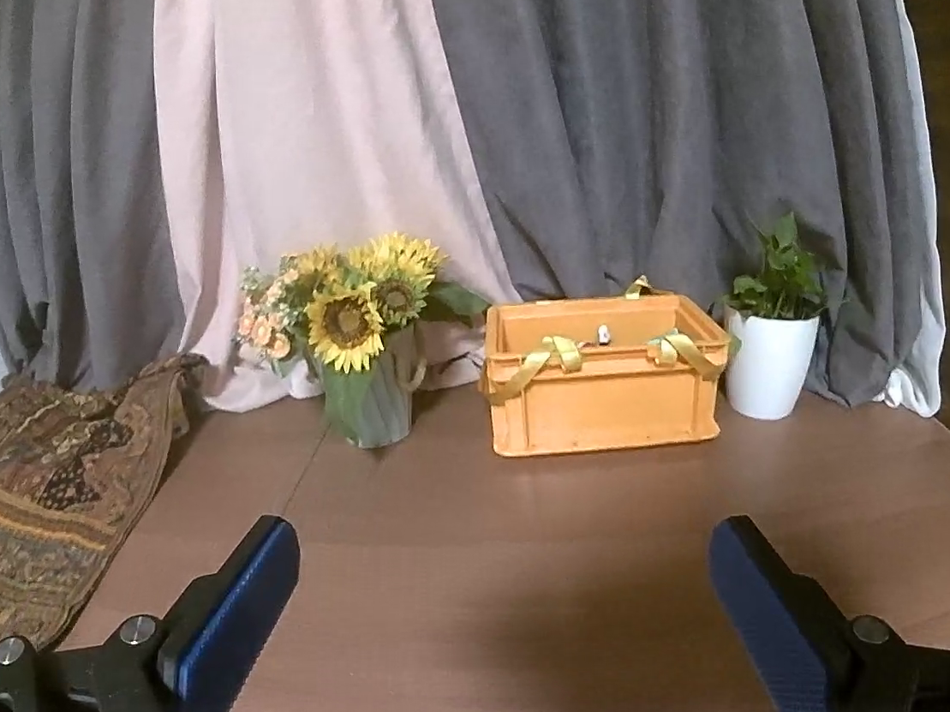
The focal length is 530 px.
1. Let's figure out how wide the orange crate is. Report lengths in mm.
~288mm
2. In three-dimensional space, how far apart are the orange crate at (600, 394) and the potted plant at (770, 339) (mm)?
~236mm
3. Now determine: the brown table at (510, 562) or the orange crate, which is farther from the camera?
the orange crate
